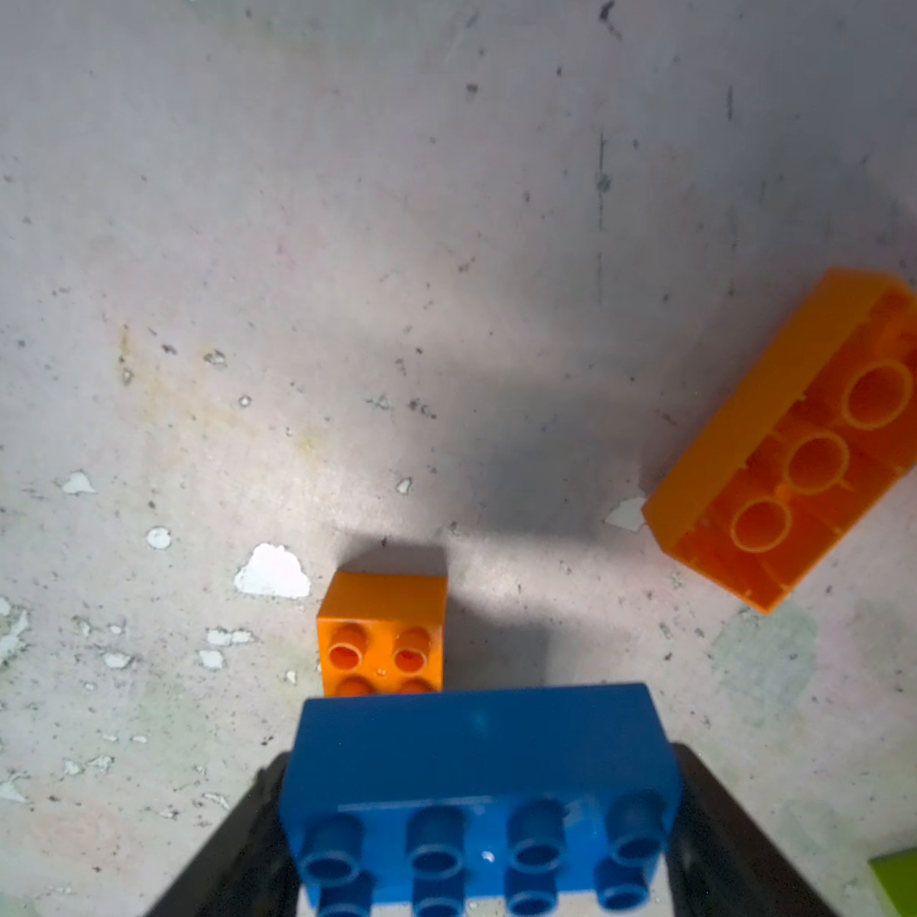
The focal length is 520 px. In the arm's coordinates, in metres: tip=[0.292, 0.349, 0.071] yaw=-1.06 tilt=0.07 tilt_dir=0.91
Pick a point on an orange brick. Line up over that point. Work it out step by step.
Orange brick: at (383, 616)
Where the gripper would land: (472, 768)
Gap right in the picture ≈ -0.024 m
Gap up in the picture ≈ 0.003 m
Picture right, in the arm's axes = (cos(yaw), sin(yaw)) = (cos(-1.06), sin(-1.06)) = (0.489, -0.872)
Picture up, in the arm's axes = (-sin(yaw), cos(yaw)) = (0.872, 0.489)
Move = gap right × picture right + gap up × picture up = -0.024 × (0.489, -0.872) + 0.003 × (0.872, 0.489) = (-0.009, 0.022) m
New position = tip + move = (0.292, 0.349) + (-0.009, 0.022) = (0.283, 0.371) m
Length of the move = √((-0.009)² + 0.022²) = 0.024 m
Lined up before the move (within 0.02 m)? 0.024 ≥ 0.02, so no
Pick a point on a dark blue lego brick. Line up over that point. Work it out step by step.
Dark blue lego brick: at (449, 797)
Where the gripper would land: (472, 768)
Gap right in the picture ≈ -0.003 m
Gap up in the picture ≈ 0.011 m (as if seen from straight overhead; perspective puts the point's pixel below the landing spot)
Picture right, in the arm's axes = (cos(yaw), sin(yaw)) = (cos(-1.06), sin(-1.06)) = (0.489, -0.872)
Picture up, in the arm's axes = (-sin(yaw), cos(yaw)) = (0.872, 0.489)
Move = gap right × picture right + gap up × picture up = -0.003 × (0.489, -0.872) + 0.011 × (0.872, 0.489) = (0.008, 0.008) m
New position = tip + move = (0.292, 0.349) + (0.008, 0.008) = (0.300, 0.357) m
Length of the move = √(0.008² + 0.008²) = 0.011 m
Lined up before the move (within 0.02 m)? 0.011 < 0.02, so yes
